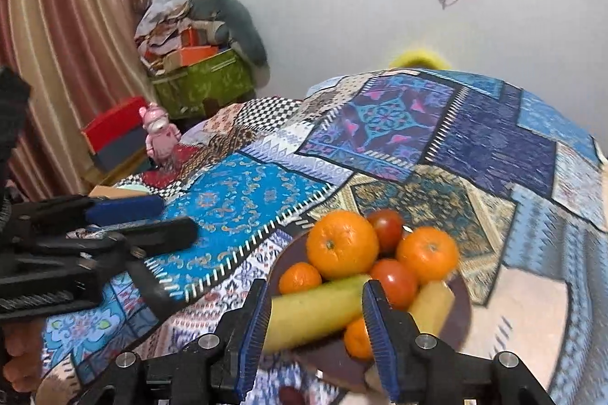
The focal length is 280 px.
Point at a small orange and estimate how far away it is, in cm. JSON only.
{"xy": [300, 276], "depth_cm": 23.2}
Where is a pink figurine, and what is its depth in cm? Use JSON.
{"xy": [163, 135], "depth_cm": 84.7}
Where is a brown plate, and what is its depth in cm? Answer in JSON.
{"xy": [326, 355], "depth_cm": 20.7}
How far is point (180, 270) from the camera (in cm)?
28.4
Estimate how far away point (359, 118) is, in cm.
48.7
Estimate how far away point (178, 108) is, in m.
1.39
